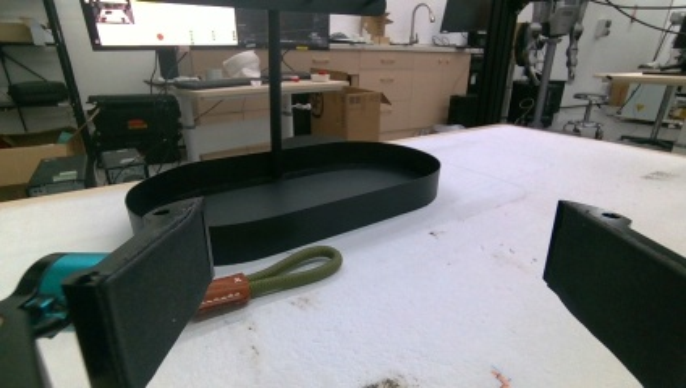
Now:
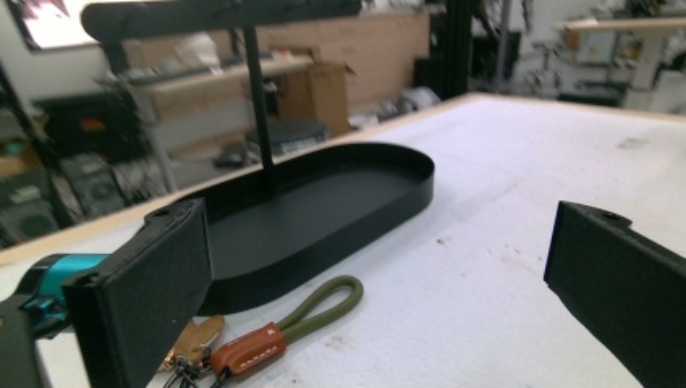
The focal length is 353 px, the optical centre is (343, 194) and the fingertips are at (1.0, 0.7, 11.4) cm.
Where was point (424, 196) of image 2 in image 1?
[426, 194]
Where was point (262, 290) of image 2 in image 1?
[241, 247]
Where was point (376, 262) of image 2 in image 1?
[362, 242]
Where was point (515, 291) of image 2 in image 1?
[500, 284]
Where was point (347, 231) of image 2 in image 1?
[336, 208]
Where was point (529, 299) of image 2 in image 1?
[514, 292]
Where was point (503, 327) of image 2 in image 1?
[480, 312]
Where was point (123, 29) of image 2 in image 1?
out of view
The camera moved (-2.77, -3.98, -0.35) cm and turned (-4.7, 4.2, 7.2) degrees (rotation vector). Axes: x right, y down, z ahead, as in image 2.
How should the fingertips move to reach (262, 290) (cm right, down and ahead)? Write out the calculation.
Same point in image 1: (241, 247)
Lens distortion: small
Corrected for the turn = (241, 247) rotated by (4.7, -4.2, -7.2) degrees = (219, 233)
Parallax in y = 233 − 290 = -57 px
Pixels from centre = 233 − 194 = 39 px
Depth = (focal length × move down − pixels from centre × move ahead) / parallax = (353 × (-3.98) − 39 × (-0.35)) / (-57) = (-1404.94 − (-13.65)) / (-57) = -1391.29 / (-57) = 24.4 cm
Right of the camera = (x − centre x) × depth / focal length = (262 − 343) × 24.4 / 353 = -5.6 cm
Down from the camera = (y − centre y) × depth / focal length = (290 − 194) × 24.4 / 353 = 6.6 cm
Offset = (right, down, depth) − fingertips = (-5.6, 6.6, 24.4) − (1.0, 0.7, 11.4) = (-6.6, 5.9, 13.0) cm
Would closing now pinch that exact spot? no
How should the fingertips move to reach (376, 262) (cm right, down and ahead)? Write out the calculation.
Same point in image 1: (362, 242)
Lens distortion: small
Corrected for the turn = (362, 242) rotated by (4.7, -4.2, -7.2) degrees = (340, 212)
Parallax in y = 212 − 262 = -50 px
Pixels from centre = 212 − 194 = 18 px
Depth = (focal length × move down − pixels from centre × move ahead) / parallax = (353 × (-3.98) − 18 × (-0.35)) / (-50) = (-1404.94 − (-6.3)) / (-50) = -1398.64 / (-50) = 28.0 cm
Right of the camera = (x − centre x) × depth / focal length = (376 − 343) × 28.0 / 353 = 2.6 cm
Down from the camera = (y − centre y) × depth / focal length = (262 − 194) × 28.0 / 353 = 5.4 cm
Offset = (right, down, depth) − fingertips = (2.6, 5.4, 28.0) − (1.0, 0.7, 11.4) = (1.6, 4.7, 16.6) cm
Would closing now pinch that exact spot? no
